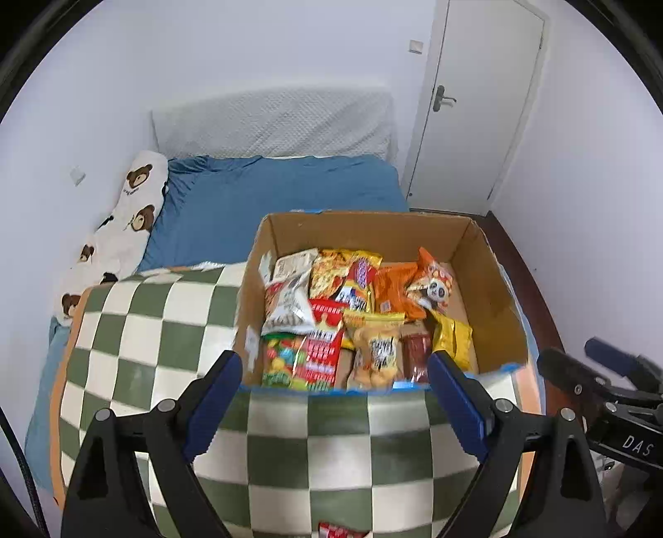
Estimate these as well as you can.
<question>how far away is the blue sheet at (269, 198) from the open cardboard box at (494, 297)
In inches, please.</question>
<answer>That's roughly 39.0 inches.</answer>
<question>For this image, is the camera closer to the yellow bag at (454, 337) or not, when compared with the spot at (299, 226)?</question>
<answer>Yes</answer>
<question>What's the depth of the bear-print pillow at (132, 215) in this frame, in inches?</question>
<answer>It's roughly 33.2 inches from the lens.</answer>
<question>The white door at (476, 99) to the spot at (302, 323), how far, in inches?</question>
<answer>That's roughly 67.4 inches.</answer>
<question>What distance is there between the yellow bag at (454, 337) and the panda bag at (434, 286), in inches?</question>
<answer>About 3.0 inches apart.</answer>
